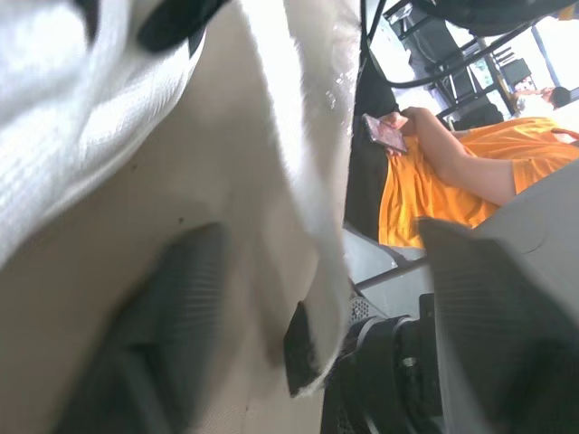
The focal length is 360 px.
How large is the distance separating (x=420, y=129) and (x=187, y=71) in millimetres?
893

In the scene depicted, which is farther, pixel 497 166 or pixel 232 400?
pixel 497 166

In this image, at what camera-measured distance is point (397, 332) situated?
0.21 meters

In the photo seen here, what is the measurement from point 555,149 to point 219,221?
97.2 centimetres

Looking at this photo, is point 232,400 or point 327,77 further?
point 327,77

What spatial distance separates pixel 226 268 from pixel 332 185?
0.07 metres

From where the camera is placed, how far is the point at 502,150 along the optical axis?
0.87m

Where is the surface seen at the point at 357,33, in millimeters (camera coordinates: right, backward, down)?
(52, -280, -143)

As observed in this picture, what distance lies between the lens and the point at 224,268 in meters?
0.10

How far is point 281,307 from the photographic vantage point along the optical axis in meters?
0.11

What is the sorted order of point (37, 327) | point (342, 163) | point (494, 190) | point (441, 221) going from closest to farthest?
point (37, 327)
point (441, 221)
point (342, 163)
point (494, 190)

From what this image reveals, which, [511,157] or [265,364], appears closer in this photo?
[265,364]

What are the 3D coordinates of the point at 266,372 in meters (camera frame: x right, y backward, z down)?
(-0.007, -0.099, 0.044)

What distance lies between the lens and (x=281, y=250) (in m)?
0.12

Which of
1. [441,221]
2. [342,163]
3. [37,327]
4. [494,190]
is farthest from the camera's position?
[494,190]

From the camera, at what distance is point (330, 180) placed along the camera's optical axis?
0.16m

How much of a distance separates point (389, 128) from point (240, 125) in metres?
0.83

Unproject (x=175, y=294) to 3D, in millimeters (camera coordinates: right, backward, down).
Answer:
(-24, -72, 16)

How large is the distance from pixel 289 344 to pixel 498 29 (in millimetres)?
255

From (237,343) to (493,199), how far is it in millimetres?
870

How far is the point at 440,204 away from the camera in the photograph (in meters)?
0.87

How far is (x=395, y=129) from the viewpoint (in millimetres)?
914

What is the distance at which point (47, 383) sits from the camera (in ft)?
0.21
